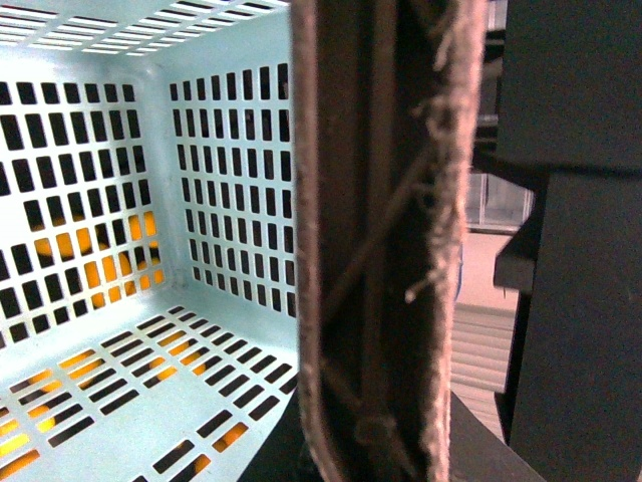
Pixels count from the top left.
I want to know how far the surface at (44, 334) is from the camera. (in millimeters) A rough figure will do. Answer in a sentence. Seen from the camera, the surface at (44, 334) lies at a depth of 289 mm.
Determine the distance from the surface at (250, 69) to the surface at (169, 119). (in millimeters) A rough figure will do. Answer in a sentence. The actual distance between the surface at (250, 69) and the surface at (169, 119) is close to 90 mm.
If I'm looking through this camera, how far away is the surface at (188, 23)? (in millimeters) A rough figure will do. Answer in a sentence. The estimated depth of the surface at (188, 23) from the camera is 221 mm.
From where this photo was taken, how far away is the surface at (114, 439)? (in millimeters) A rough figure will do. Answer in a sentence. The camera sees the surface at (114, 439) at a depth of 234 mm.
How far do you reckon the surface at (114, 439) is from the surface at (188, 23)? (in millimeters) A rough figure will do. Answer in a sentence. In the real scene, the surface at (114, 439) and the surface at (188, 23) are separated by 243 mm, point to point.
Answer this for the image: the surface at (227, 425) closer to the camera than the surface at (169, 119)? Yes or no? Yes
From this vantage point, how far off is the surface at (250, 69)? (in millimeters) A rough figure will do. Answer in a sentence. The range from the camera to the surface at (250, 69) is 268 mm.
